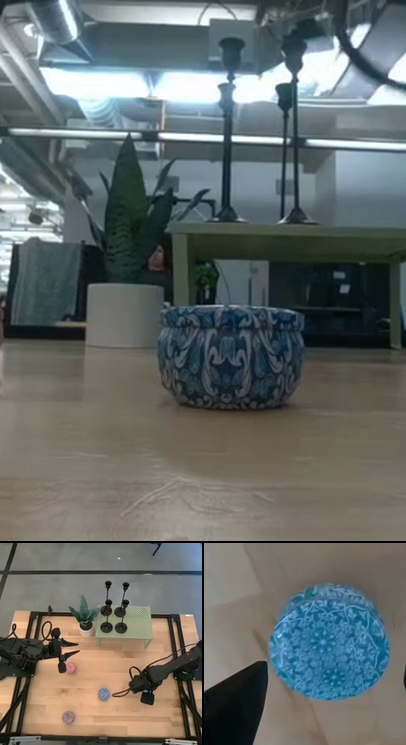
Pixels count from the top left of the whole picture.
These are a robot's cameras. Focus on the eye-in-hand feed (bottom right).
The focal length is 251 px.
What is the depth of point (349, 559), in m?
0.14
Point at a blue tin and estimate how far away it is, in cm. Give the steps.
Location: (329, 642)
Edges: (280, 620), (386, 667)
Size in the image = sqrt((386 - 280)^2 + (667 - 620)^2) = 116 px
Actual size ≈ 5.5 cm
Distance from the camera = focal length * actual size / size in the image = 251 * 5.5 / 116 = 11.9 cm
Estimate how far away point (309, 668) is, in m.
0.12
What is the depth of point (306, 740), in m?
0.21
